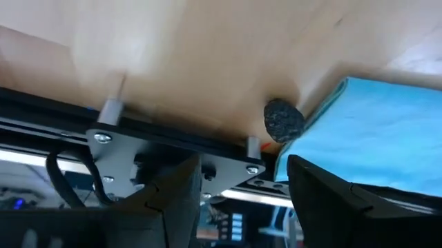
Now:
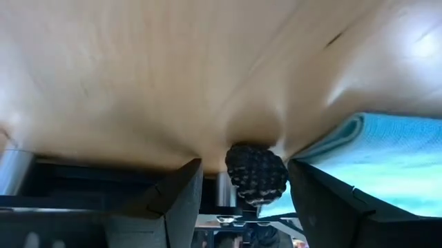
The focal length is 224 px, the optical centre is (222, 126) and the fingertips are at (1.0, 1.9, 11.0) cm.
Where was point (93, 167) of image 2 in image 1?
[156, 124]
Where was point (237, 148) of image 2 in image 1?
[272, 103]
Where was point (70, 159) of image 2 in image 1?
[145, 112]
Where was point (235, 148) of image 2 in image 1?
[271, 103]
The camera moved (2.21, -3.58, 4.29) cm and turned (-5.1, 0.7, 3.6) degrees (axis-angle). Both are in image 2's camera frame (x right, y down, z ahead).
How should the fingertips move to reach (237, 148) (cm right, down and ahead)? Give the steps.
Same point in image 1: (272, 103)
Lens distortion: small
With the camera's turn undone = (272, 103) rotated by (5.1, -0.7, -3.6) degrees = (268, 80)
Shift in y = 80 − 148 = -68 px
Pixels from centre = 80 − 126 = -46 px
Depth = (focal length × move down − pixels from centre × move ahead) / shift = (224 × (-3.58) − (-46) × 4.29) / (-68) = (-801.92 − (-197.34)) / (-68) = -604.58 / (-68) = 8.9 cm
Right of the camera = (x − centre x) × depth / focal length = (237 − 222) × 8.9 / 224 = 0.6 cm
Down from the camera = (y − centre y) × depth / focal length = (148 − 126) × 8.9 / 224 = 0.9 cm
From the fingertips = (right, down, depth) − fingertips = (0.6, 0.9, 8.9) − (1.0, 1.9, 11.0) = (-0.4, -1.0, -2.1) cm
Is that point where the fingertips would close? maybe
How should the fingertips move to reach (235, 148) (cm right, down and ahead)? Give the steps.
Same point in image 1: (271, 103)
Lens distortion: small
With the camera's turn undone = (271, 103) rotated by (5.1, -0.7, -3.6) degrees = (267, 80)
Shift in y = 80 − 148 = -68 px
Pixels from centre = 80 − 126 = -46 px
Depth = (focal length × move down − pixels from centre × move ahead) / shift = (224 × (-3.58) − (-46) × 4.29) / (-68) = (-801.92 − (-197.34)) / (-68) = -604.58 / (-68) = 8.9 cm
Right of the camera = (x − centre x) × depth / focal length = (235 − 222) × 8.9 / 224 = 0.5 cm
Down from the camera = (y − centre y) × depth / focal length = (148 − 126) × 8.9 / 224 = 0.9 cm
From the fingertips = (right, down, depth) − fingertips = (0.5, 0.9, 8.9) − (1.0, 1.9, 11.0) = (-0.5, -1.0, -2.1) cm
Is that point where the fingertips would close? maybe
